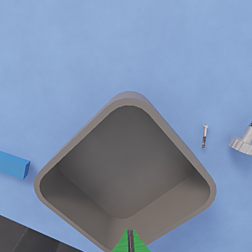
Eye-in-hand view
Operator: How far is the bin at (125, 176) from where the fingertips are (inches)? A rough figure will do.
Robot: 4 in
